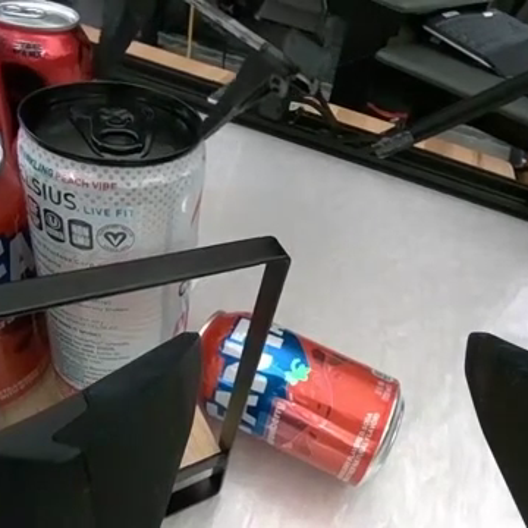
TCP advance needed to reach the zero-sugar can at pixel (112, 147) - 4.4 cm.
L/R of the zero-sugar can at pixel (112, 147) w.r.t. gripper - Left.
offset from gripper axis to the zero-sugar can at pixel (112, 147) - 6.1 cm to the left and 4.2 cm up.
